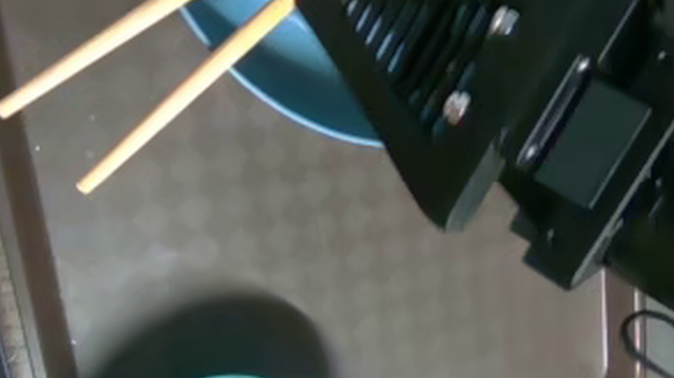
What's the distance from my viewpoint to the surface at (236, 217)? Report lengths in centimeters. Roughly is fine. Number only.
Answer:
32
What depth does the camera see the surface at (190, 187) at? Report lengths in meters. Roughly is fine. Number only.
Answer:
0.31
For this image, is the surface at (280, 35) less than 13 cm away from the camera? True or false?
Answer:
False
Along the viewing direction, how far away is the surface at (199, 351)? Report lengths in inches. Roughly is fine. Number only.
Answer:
13
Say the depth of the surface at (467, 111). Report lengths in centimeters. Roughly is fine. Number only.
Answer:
17
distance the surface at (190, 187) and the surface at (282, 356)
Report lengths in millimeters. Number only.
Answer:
86
